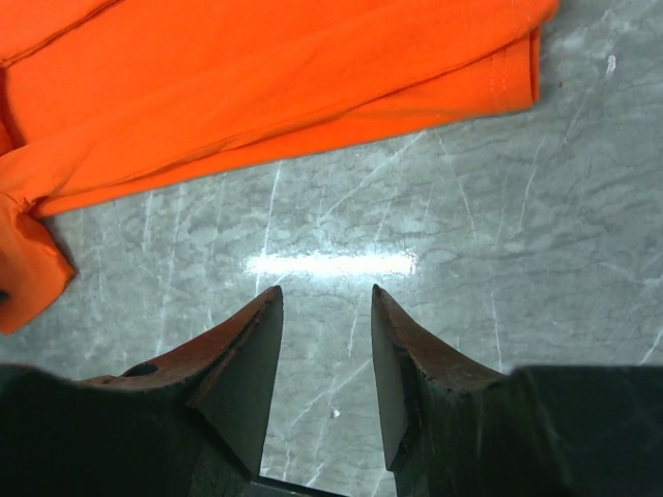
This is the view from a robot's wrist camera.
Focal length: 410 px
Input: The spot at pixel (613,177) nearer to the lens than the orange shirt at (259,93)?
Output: Yes
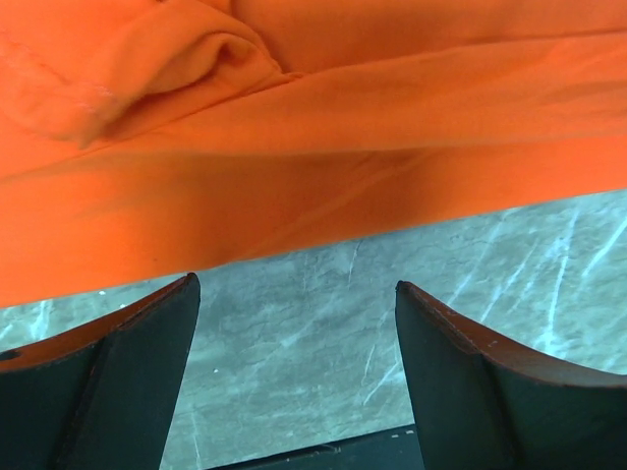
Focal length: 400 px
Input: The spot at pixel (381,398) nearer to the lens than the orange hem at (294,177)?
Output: No
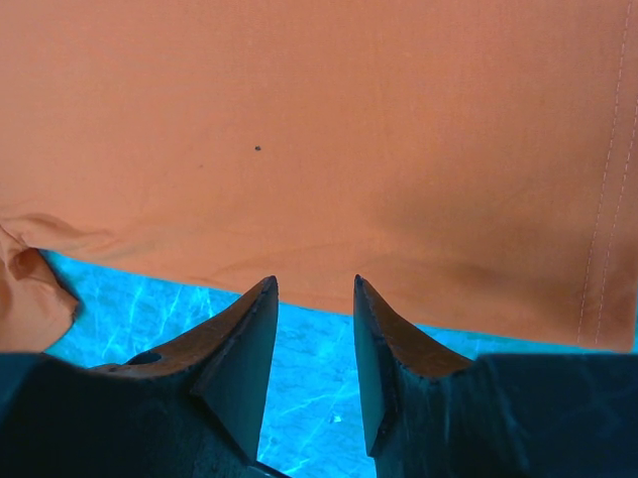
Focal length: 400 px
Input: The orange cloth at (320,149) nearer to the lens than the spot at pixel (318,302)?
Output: Yes
